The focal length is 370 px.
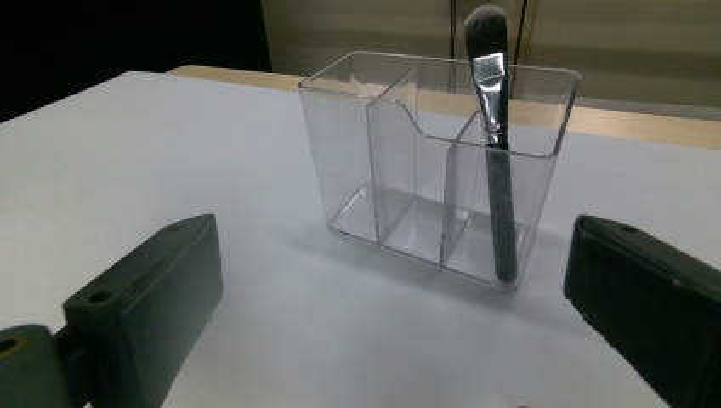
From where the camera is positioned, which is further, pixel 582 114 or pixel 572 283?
pixel 582 114

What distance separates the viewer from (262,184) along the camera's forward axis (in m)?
0.301

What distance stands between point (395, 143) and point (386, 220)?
0.054 m

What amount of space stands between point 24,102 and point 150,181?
0.717 m

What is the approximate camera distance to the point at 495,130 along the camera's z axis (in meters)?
0.188

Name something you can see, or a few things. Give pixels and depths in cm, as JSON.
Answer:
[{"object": "organizer", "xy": [400, 170], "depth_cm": 18.8}]

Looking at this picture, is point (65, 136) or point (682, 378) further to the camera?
point (65, 136)

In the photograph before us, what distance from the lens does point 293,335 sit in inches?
7.54

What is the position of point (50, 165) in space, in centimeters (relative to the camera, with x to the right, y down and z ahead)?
(-30.7, -3.7, 36.3)

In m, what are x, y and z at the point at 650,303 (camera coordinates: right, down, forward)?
(0.053, 0.018, 0.067)

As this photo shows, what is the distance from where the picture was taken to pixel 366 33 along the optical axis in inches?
58.16

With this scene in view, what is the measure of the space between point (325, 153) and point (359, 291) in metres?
0.080

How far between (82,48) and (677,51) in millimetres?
1649

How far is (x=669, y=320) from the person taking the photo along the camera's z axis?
6.4 cm

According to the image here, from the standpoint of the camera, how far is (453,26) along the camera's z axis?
1.332m

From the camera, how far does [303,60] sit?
1.673 meters

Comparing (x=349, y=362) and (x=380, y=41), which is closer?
(x=349, y=362)

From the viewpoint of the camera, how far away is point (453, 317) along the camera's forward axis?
191 mm
